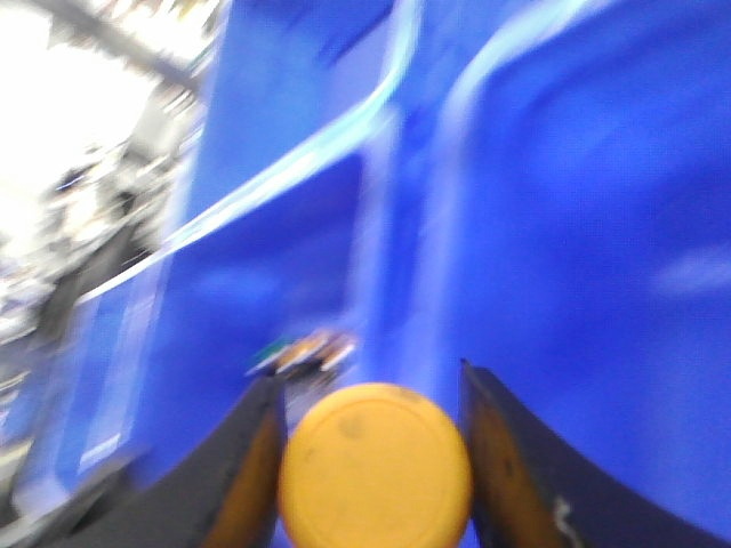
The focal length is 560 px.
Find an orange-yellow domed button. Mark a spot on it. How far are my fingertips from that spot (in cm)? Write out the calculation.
Where the fingertips would meet: pixel (373, 414), depth ~ 11.7 cm
Orange-yellow domed button: pixel (374, 476), depth ~ 10.2 cm
Ahead = object depth - fingertip depth = 10.2 - 11.7 = -1.5 cm
Right of the fingertips ~ 0.0 cm
Down from the fingertips ~ 0.7 cm
Distance = sqrt(ahead**2 + right**2 + down**2) = sqrt((-1.5)**2 + 0.0**2 + 0.7**2) = 1.7 cm
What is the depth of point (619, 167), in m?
0.27
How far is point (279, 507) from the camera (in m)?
0.10
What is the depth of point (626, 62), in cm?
20.5
